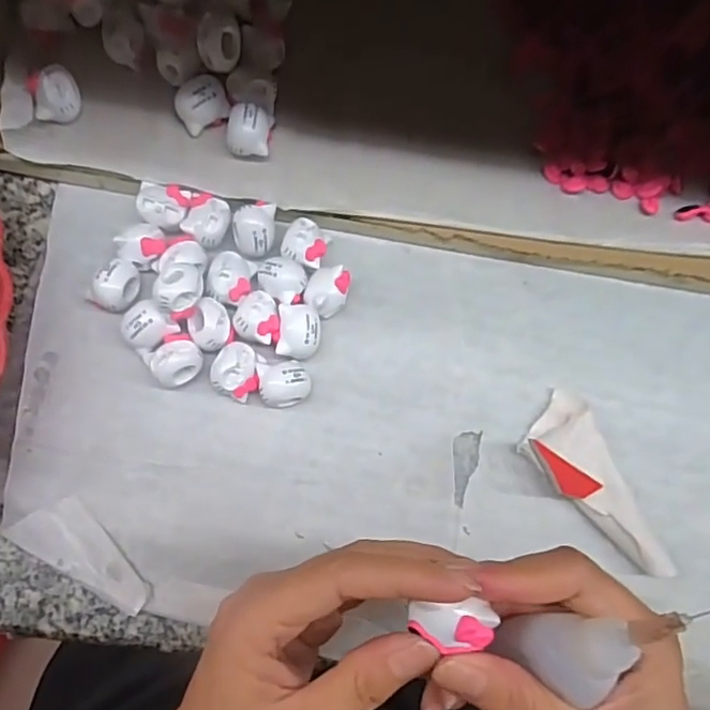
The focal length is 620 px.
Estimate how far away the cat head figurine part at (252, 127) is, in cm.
31.2
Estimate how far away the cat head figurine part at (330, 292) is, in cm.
31.3
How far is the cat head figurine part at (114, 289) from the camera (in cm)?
30.4
